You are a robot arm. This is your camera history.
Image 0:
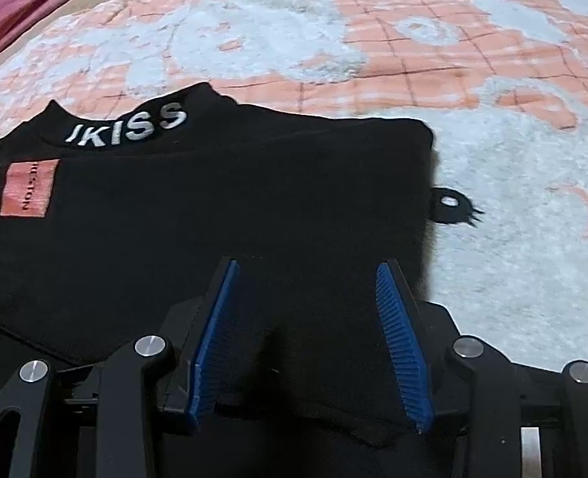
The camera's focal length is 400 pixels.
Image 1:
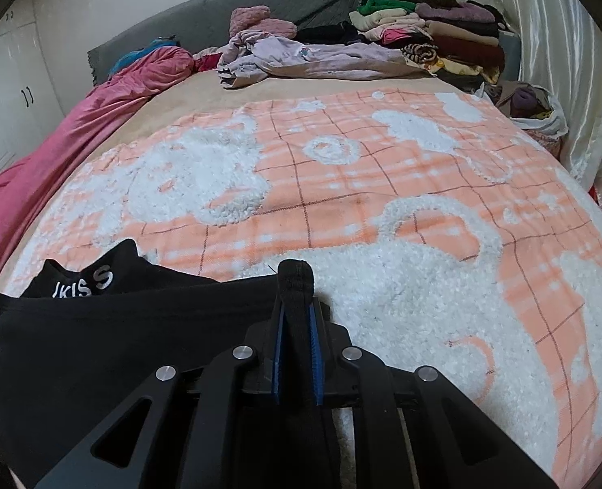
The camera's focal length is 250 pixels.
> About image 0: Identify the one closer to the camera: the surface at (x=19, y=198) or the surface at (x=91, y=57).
The surface at (x=19, y=198)
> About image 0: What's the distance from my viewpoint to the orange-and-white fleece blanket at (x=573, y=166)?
Approx. 0.201 meters
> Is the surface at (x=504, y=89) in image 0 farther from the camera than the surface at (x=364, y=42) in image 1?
No
